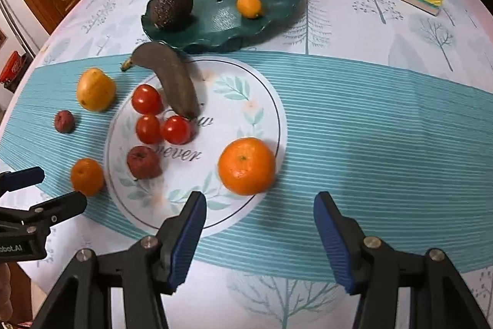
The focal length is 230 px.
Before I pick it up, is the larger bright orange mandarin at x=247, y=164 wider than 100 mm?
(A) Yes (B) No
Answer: (B) No
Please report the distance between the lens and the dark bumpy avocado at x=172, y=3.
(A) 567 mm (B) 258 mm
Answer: (B) 258 mm
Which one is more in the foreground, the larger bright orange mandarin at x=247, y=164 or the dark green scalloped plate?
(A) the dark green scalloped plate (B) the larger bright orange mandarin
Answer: (B) the larger bright orange mandarin
